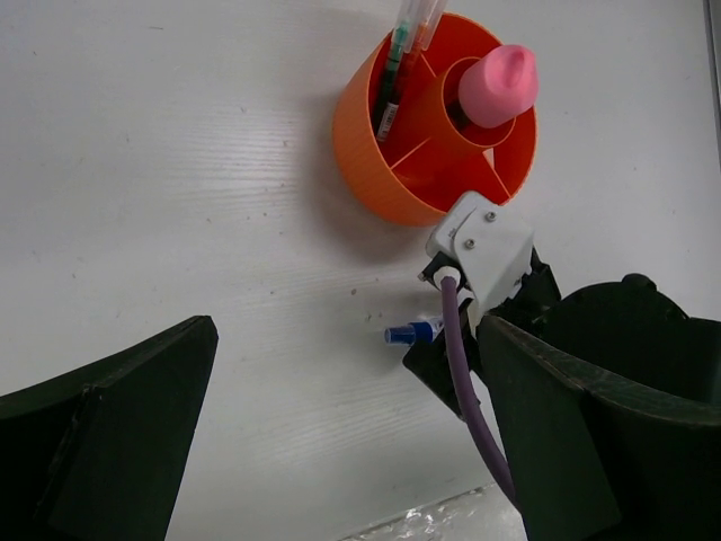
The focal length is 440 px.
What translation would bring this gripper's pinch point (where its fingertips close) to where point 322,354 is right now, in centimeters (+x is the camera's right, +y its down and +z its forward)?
(-2.8, 4.8, 21.8)

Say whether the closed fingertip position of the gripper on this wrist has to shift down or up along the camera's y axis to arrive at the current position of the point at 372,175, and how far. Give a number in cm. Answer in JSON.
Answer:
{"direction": "up", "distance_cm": 8.8}

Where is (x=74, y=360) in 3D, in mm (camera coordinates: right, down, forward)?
(-197, 57, 297)

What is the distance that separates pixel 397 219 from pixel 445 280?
14.2 centimetres

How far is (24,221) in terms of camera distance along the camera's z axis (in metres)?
0.29

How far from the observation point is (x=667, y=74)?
56.1cm

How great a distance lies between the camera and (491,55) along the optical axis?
25.9 cm

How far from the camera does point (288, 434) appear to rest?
0.35 meters

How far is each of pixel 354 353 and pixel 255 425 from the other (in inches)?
3.88

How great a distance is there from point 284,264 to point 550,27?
398mm

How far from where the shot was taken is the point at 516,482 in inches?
4.58

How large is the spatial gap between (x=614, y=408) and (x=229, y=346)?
0.30 m

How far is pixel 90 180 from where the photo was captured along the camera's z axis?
30.4 cm

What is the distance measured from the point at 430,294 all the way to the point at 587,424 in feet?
1.10

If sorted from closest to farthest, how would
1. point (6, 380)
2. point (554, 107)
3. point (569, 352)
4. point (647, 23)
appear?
point (569, 352) → point (6, 380) → point (554, 107) → point (647, 23)

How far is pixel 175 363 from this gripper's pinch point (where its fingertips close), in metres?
0.06

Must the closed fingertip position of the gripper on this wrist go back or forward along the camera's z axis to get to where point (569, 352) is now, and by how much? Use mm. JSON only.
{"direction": "forward", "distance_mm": 38}

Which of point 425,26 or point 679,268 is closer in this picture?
point 425,26

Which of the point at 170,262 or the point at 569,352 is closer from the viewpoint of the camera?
the point at 569,352

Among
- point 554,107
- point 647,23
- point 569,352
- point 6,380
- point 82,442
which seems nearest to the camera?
point 82,442

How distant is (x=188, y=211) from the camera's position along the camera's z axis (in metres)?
0.33

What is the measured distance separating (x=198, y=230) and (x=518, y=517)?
414 millimetres

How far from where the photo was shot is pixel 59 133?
29.7cm

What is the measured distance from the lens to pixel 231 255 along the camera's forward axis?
0.34m

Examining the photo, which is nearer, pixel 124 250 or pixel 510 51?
pixel 510 51

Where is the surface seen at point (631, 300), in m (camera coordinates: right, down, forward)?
(0.111, 0.010, 0.181)

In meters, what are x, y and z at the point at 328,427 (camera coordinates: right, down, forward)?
(-0.030, 0.126, 0.368)
